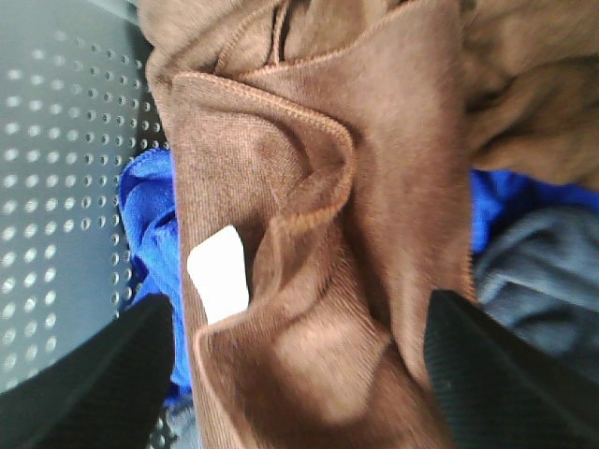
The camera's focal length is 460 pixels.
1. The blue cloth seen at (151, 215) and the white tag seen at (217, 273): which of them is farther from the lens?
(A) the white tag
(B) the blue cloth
B
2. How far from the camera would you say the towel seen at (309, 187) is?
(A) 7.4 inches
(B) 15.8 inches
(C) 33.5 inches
A
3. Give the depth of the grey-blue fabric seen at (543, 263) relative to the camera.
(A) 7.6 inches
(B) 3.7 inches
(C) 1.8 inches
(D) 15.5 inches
A
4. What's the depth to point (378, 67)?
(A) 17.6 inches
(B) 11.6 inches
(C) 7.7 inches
C
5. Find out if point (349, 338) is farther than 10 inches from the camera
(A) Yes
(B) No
B
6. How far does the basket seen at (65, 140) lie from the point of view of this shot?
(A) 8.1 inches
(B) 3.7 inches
A
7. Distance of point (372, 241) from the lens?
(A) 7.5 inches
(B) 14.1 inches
A
